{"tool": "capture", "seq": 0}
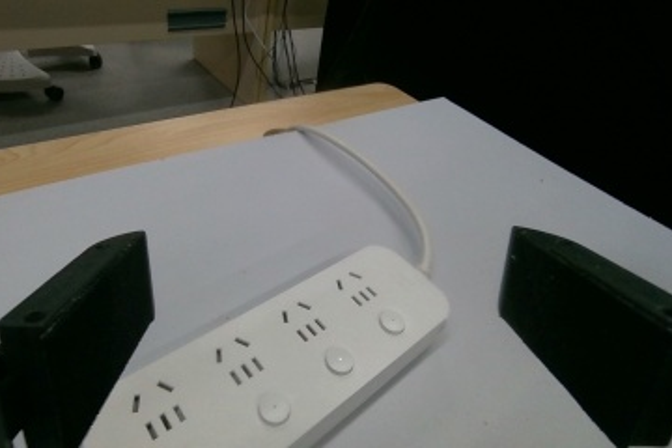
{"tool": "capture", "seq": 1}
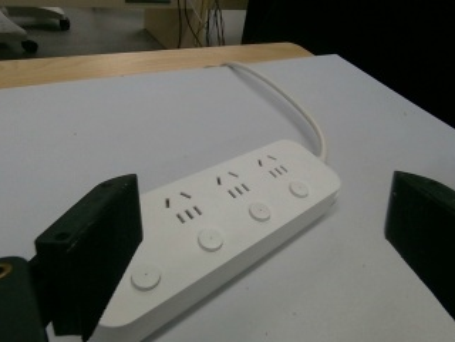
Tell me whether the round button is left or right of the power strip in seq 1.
left
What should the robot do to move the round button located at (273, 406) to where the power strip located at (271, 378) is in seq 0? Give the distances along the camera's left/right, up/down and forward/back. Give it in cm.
0.1 left, 0.9 up and 1.1 forward
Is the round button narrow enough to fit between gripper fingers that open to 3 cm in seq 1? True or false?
True
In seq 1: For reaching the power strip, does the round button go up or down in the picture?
up
